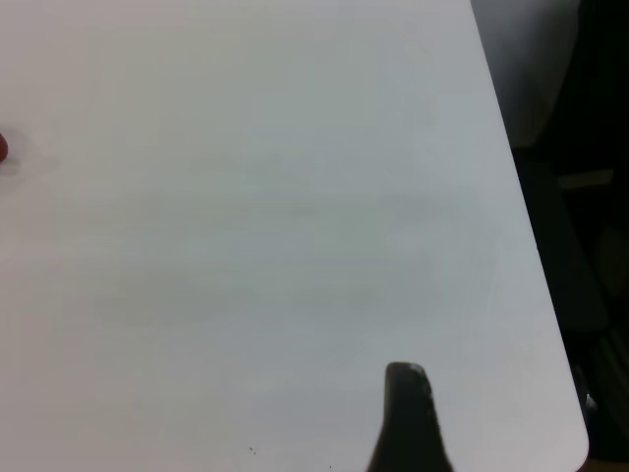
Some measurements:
How far does the camera sit from the point at (57, 343)?
Answer:
47.9 centimetres
Between the point at (391, 143) and the point at (507, 35), which is nearer the lens?
Answer:
The point at (391, 143)
Which one's further back, the point at (216, 364) or the point at (477, 95)?
Answer:
The point at (477, 95)
Tell me how far into the scene the point at (292, 181) sits, measured from the camera.
Answer:
56.5 centimetres
Next, the distance between the point at (507, 35) and the point at (292, 181).
Answer:
49.3 centimetres
